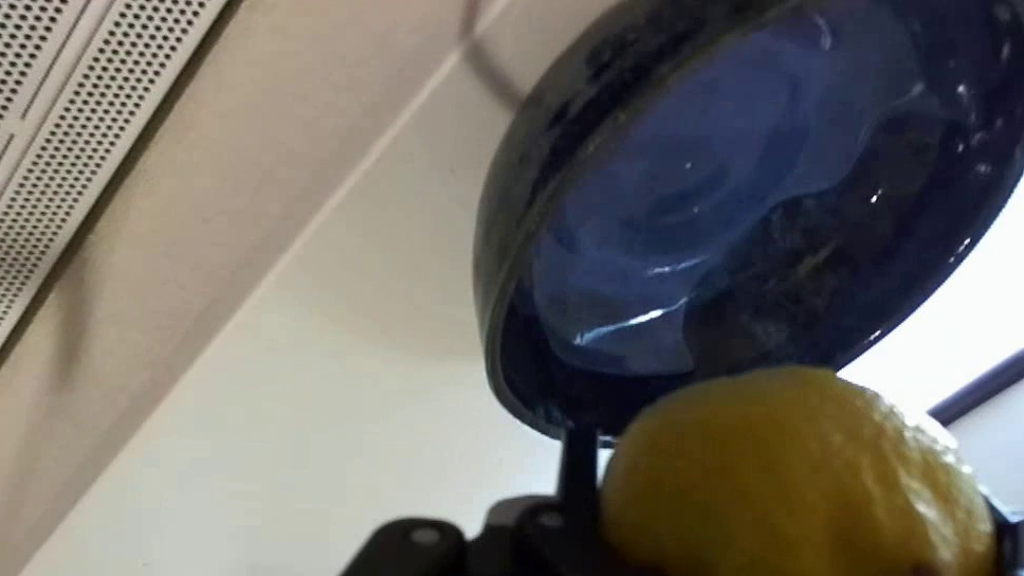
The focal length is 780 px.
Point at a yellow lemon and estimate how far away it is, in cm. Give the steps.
Position in the image: (792, 496)
Edge pixels: (603, 506), (986, 506)
Span in the image = 986 - 603 = 383 px
Physical span ~ 6.4 cm
Depth = focal length * physical span / span in the image = 780 * 6.4 / 383 = 13.0 cm
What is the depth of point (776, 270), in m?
0.308
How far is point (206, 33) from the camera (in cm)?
35.0
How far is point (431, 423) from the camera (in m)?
0.346
